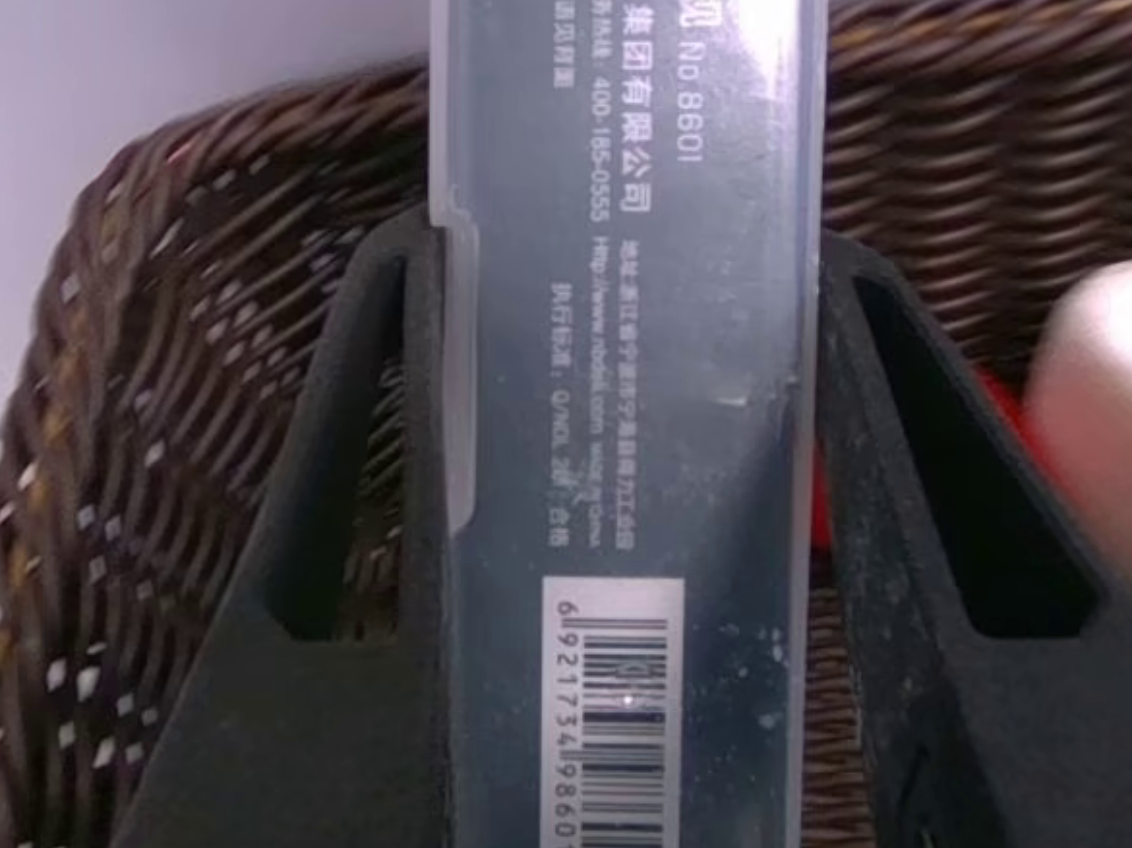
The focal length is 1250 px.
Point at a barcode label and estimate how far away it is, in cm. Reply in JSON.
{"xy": [612, 618], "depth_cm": 11.9}
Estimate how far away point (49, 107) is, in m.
0.23
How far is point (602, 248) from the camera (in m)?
0.12
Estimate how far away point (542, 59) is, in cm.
11.4
